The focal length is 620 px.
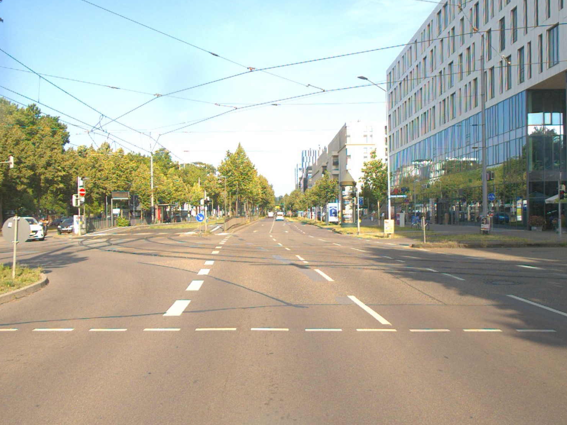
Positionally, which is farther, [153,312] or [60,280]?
[60,280]

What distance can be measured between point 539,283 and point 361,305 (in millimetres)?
5011

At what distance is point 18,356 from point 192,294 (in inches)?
199

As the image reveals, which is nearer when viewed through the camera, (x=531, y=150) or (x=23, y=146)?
(x=531, y=150)

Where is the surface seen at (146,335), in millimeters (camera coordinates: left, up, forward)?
(1680, -1444, 7592)

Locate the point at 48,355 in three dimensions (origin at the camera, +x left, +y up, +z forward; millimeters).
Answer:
(2498, -1451, 6602)

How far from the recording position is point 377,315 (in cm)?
905

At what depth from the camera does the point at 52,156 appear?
77.0m

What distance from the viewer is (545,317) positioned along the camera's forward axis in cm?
899

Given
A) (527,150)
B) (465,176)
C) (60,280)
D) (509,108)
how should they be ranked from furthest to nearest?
(465,176), (509,108), (527,150), (60,280)

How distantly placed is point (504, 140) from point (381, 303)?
47.5 metres

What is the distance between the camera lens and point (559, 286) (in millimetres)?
12339

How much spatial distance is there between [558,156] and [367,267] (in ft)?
125

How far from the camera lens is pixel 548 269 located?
16.0m

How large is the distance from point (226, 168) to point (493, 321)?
56754mm

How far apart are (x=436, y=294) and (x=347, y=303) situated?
1995 millimetres

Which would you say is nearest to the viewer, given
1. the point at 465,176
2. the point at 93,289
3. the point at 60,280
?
the point at 93,289

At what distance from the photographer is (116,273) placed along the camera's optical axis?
15428mm

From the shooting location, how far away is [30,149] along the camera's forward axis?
6535 cm

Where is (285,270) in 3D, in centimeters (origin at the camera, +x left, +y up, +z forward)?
(-6, -141, 1559)

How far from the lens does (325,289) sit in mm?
11945

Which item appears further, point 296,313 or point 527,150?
point 527,150

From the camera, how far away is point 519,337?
7.62 m
